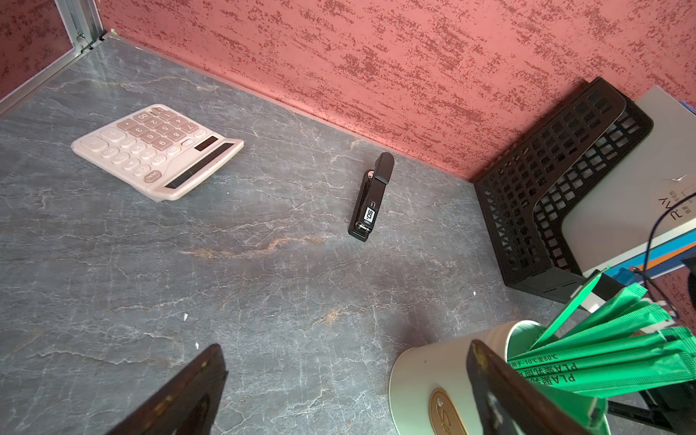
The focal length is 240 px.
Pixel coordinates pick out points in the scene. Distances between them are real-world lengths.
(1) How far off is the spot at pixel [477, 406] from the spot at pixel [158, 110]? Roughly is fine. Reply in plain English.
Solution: Taking depth into account, the spot at pixel [158, 110] and the spot at pixel [477, 406] are 43 centimetres apart.
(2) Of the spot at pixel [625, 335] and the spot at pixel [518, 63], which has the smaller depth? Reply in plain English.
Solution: In this photo, of the spot at pixel [625, 335] and the spot at pixel [518, 63], the one closer to the camera is the spot at pixel [625, 335].
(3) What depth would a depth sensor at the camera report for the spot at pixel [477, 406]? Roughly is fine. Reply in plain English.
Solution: The camera is separated from the spot at pixel [477, 406] by 9 centimetres.
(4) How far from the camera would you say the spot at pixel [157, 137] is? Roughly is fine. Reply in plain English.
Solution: Along the camera's viewing axis, the spot at pixel [157, 137] is 30 centimetres out.
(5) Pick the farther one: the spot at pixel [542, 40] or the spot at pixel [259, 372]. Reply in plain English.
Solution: Comparing how far the spot at pixel [542, 40] and the spot at pixel [259, 372] are from the camera, the farther is the spot at pixel [542, 40].
